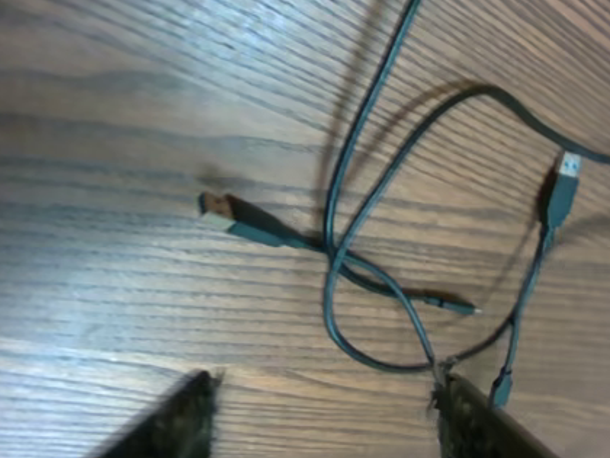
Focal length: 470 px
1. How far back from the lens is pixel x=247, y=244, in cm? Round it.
Estimated at 21 cm.
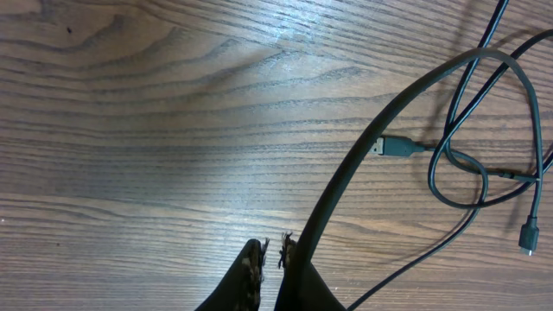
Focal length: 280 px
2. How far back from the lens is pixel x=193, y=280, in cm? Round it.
Estimated at 24 cm.
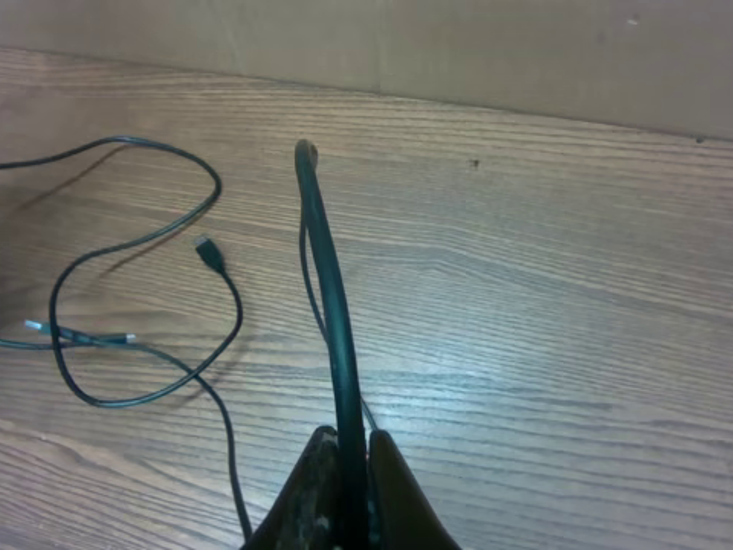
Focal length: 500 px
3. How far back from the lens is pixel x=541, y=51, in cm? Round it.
Estimated at 40 cm.
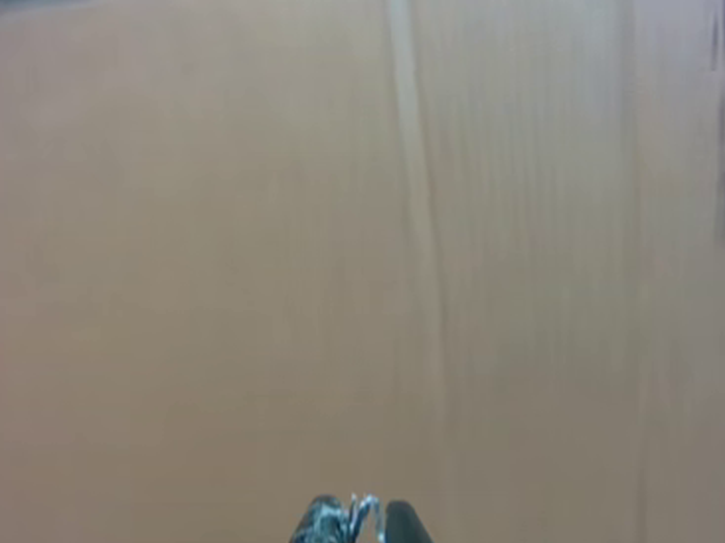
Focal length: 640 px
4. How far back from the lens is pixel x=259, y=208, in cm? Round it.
Estimated at 51 cm.
